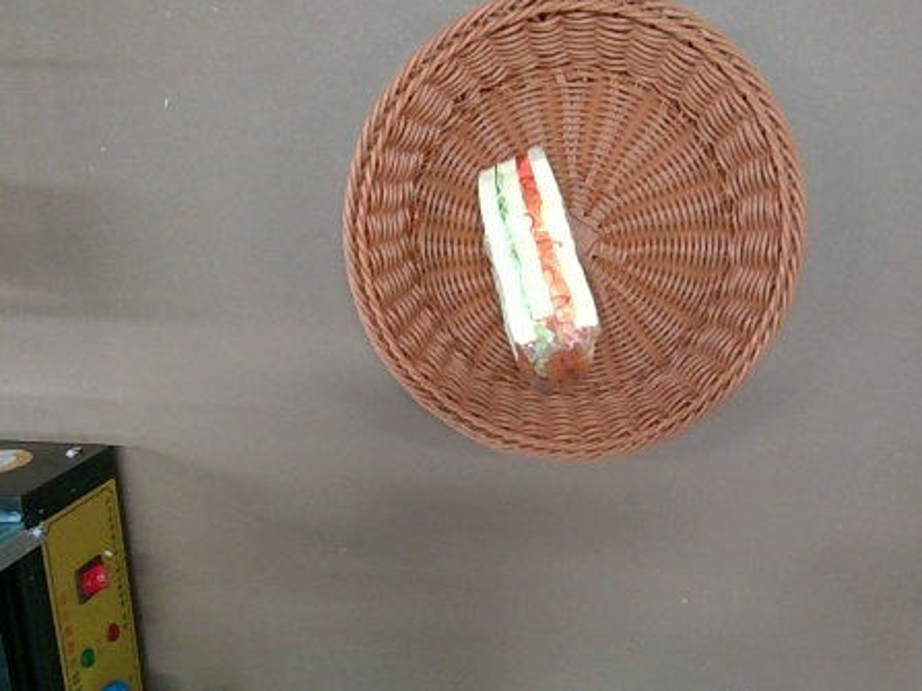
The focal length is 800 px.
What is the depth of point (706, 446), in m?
0.602
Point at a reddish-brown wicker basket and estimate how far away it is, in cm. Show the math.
Location: (663, 130)
Opposite edges: (345, 221), (803, 221)
Span in pixels = 803 - 345 = 458 px
True span ≈ 29.1 cm
Depth = focal length × true span / span in pixels = 800 × 29.1 / 458 = 50.8 cm
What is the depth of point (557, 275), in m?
0.466
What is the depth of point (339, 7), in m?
0.520
